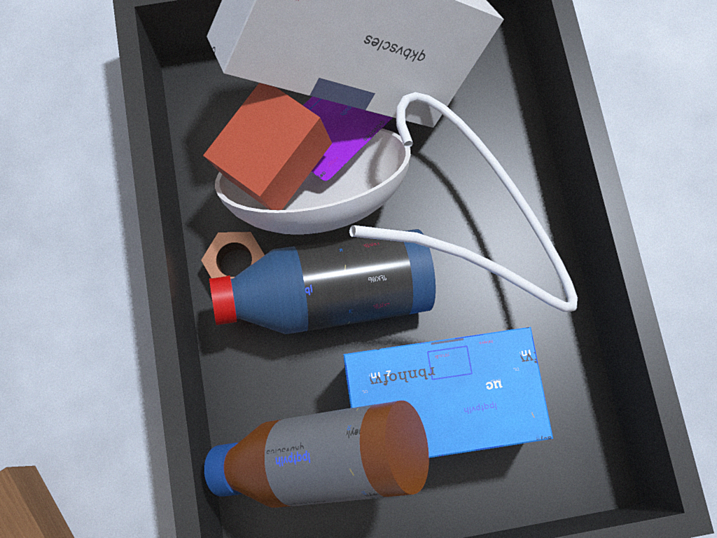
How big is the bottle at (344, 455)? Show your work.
Real size ≈ 13.2 cm
Edge pixels: (205, 476), (427, 444)
Size in the image = sqrt((427 - 205)^2 + (476 - 444)^2) = 224 px
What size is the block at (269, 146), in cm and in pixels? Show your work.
Real size ≈ 6.3 cm
Edge pixels: (239, 187), (301, 105)
Size in the image = sqrt((301 - 239)^2 + (187 - 105)^2) = 103 px
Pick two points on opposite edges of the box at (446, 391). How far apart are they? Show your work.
Real size ≈ 6.6 cm
Edge pixels: (439, 340), (456, 453)
Size in the image = sqrt((456 - 439)^2 + (453 - 340)^2) = 114 px
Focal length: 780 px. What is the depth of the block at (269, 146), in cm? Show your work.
Distance from the camera = focal length * real size / size in the image = 780 * 6.3 / 103 = 47.7 cm
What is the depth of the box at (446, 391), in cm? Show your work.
Distance from the camera = focal length * real size / size in the image = 780 * 6.6 / 114 = 45.2 cm
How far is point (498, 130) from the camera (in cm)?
57.3
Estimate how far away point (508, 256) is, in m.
0.552
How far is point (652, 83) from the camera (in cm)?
58.6
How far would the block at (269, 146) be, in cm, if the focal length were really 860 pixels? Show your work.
Distance from the camera = focal length * real size / size in the image = 860 * 6.3 / 103 = 52.6 cm
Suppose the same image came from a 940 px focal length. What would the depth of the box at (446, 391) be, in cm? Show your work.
Distance from the camera = focal length * real size / size in the image = 940 * 6.6 / 114 = 54.4 cm
